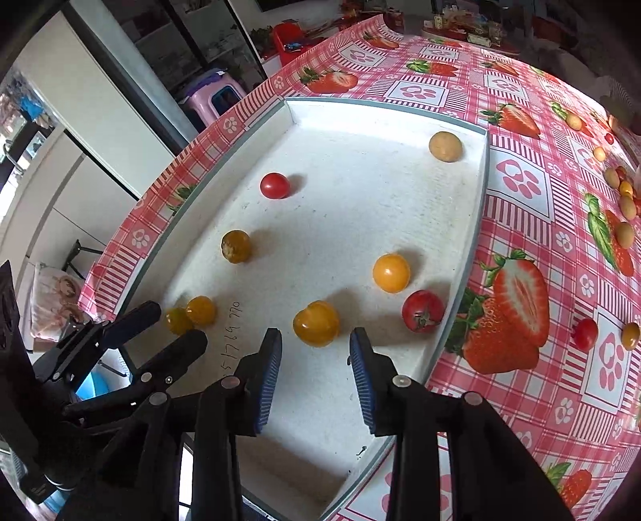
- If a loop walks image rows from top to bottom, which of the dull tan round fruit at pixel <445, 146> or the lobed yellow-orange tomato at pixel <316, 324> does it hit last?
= the lobed yellow-orange tomato
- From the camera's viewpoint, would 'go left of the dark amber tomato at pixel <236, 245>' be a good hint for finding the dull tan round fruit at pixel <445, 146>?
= no
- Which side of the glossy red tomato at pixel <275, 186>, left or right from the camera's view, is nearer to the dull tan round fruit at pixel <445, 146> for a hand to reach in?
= right
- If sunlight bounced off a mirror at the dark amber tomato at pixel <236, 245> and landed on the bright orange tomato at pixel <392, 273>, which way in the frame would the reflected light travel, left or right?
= right
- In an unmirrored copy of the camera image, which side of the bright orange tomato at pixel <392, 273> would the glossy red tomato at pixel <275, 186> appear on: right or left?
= left
